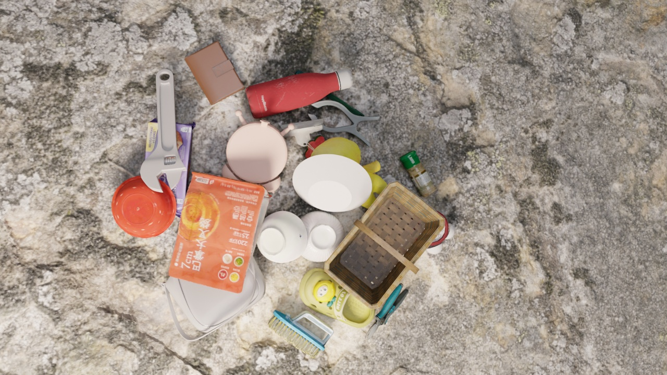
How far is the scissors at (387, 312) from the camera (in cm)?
110.3
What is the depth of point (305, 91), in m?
1.028
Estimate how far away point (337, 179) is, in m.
1.011
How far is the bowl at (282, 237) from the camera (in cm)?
102.7
